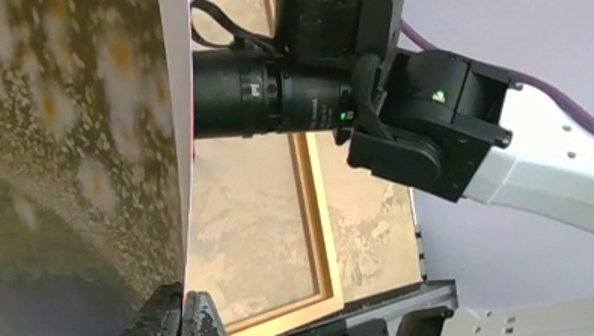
1. What is the depth value of the surface at (318,101)?
around 39.4 centimeters
2. Estimate the real-world distance between the surface at (318,101) and the surface at (453,225).
around 58.5 centimeters
3. Give me the direct distance from the surface at (281,44) to the surface at (457,17).
around 60.1 centimeters
4. distance camera the surface at (457,17)
around 92.1 centimeters
